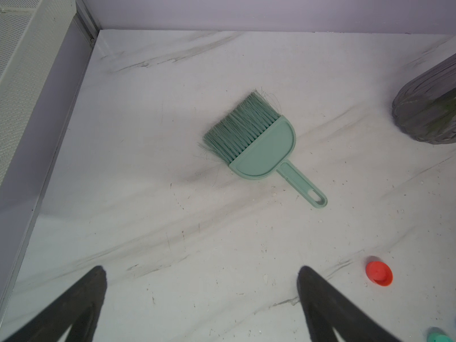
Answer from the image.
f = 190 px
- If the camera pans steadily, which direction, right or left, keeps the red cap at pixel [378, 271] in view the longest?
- right
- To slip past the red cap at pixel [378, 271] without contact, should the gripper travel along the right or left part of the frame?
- left
